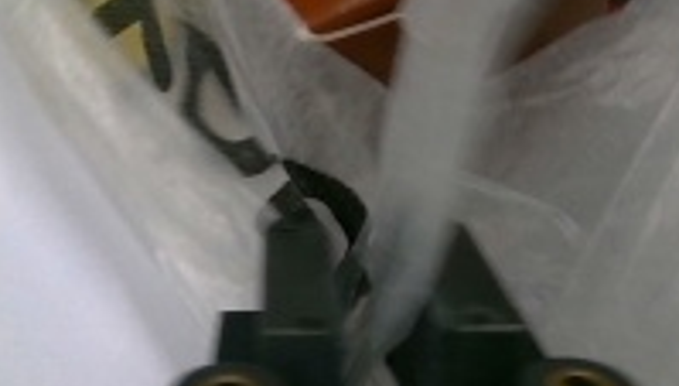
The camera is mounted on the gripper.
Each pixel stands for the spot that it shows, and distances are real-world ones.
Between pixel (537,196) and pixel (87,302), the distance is 3.3 inches.
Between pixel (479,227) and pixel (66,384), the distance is 3.0 inches.
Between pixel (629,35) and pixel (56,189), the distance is 4.7 inches.
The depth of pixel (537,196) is 5.0 inches.
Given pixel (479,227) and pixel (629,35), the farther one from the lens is pixel (629,35).
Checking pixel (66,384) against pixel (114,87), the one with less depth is pixel (66,384).
